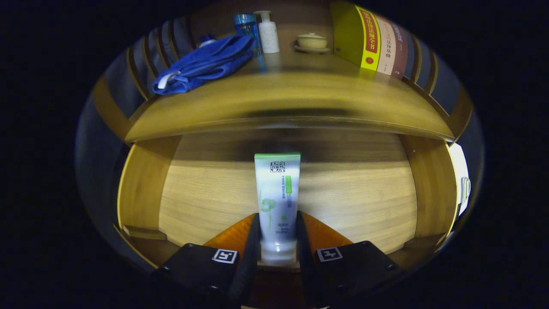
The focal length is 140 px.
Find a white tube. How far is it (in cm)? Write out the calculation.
Pixel: (277, 201)
Edge pixels: (258, 209), (297, 209)
Size in pixels = 297 - 258 = 39 px
True size ≈ 3.5 cm
Depth = focal length * true size / size in pixels = 140 * 3.5 / 39 = 12.6 cm
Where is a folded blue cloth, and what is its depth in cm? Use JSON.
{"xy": [206, 64], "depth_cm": 14.7}
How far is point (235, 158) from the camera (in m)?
0.256
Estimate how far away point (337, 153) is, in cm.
23.7
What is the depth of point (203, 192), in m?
0.223
